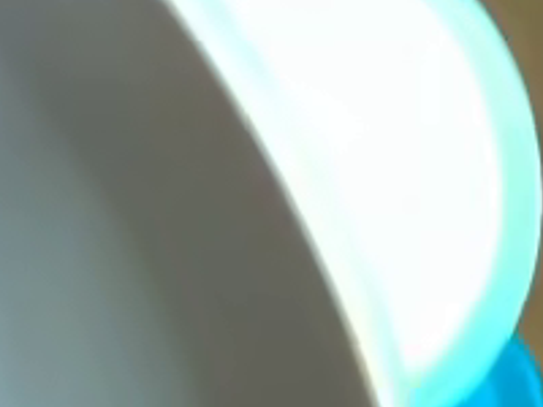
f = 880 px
what is distance between point (180, 153) and point (9, 101)
Answer in mm.
Answer: The distance of point (180, 153) from point (9, 101) is about 28 mm.
How distant is point (175, 299) from point (71, 118)? Answer in mm.
Answer: From point (71, 118) to point (175, 299) it is 26 mm.
How far away does point (180, 153) sit from the point where this was shot? Answer in mm.
Answer: The estimated depth of point (180, 153) from the camera is 108 mm.
How far is point (175, 299) from me, looking through this camera? Answer in mm.
Answer: From the look of it, point (175, 299) is 115 mm from the camera.
What distance separates point (82, 389) from the camera? Answer in mm.
Answer: The camera is separated from point (82, 389) by 127 mm.
